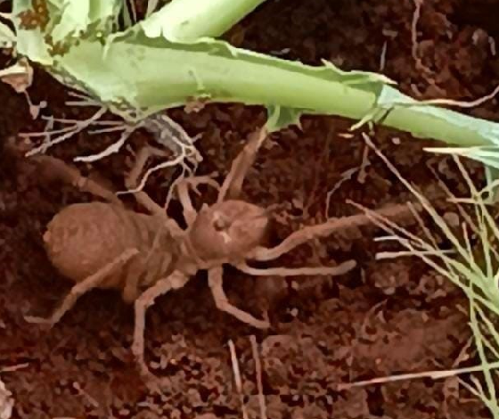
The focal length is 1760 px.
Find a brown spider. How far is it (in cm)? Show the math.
Position in the image: (166, 242)
Edges: (45, 245), (366, 221)
Apparent size = sqrt((366 - 45)**2 + (245 - 221)**2) = 322 px
Real size ~ 6.7 cm
Distance = focal length * real size / apparent size = 1760 * 6.7 / 322 = 36.6 cm
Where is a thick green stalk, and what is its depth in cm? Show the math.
Position in the image: (254, 83)
Edges: (61, 58), (496, 126)
Apparent size = sqrt((496 - 61)**2 + (126 - 58)**2) = 440 px
Real size ~ 7.9 cm
Distance = focal length * real size / apparent size = 1760 * 7.9 / 440 = 31.6 cm
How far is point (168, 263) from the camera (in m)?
0.38
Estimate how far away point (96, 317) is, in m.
0.38
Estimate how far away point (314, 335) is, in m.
0.37
